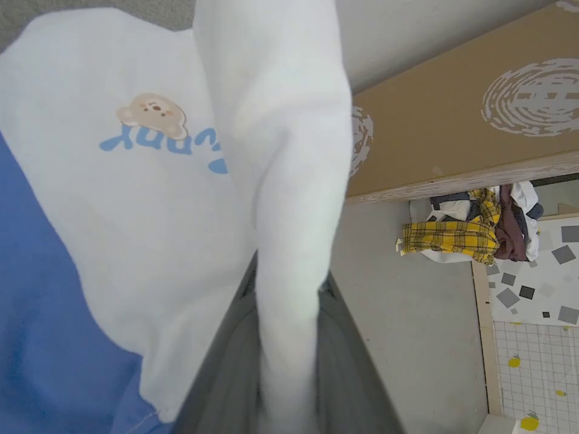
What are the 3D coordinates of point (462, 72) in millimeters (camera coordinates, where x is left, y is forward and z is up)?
(-332, 562, 279)

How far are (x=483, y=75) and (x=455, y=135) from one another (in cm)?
11.5

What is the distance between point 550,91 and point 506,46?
111 mm

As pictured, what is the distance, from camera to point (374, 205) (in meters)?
1.069

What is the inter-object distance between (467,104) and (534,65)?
11.4 cm

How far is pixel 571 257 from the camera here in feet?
4.158

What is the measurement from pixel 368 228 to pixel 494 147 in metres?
0.529

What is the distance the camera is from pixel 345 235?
942mm

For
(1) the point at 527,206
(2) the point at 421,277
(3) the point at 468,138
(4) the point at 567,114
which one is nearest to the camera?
(4) the point at 567,114

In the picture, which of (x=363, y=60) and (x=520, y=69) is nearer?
(x=520, y=69)

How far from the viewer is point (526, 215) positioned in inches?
37.08

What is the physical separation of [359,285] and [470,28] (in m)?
0.725

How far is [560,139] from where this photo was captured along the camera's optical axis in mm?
469

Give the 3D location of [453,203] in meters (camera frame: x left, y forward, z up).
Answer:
(-0.552, 1.000, 0.045)

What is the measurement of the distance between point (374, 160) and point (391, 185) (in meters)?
0.075

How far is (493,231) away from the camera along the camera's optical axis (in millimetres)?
927

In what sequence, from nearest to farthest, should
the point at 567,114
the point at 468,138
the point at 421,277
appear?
the point at 567,114
the point at 468,138
the point at 421,277

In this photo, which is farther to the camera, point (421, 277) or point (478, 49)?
point (421, 277)

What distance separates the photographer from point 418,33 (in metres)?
0.586

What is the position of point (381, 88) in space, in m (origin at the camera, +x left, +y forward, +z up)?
(-0.213, 0.687, 0.299)

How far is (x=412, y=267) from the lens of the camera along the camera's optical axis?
1183 millimetres

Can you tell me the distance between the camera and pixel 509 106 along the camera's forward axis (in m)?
0.515

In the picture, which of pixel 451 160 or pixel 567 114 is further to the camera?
pixel 451 160
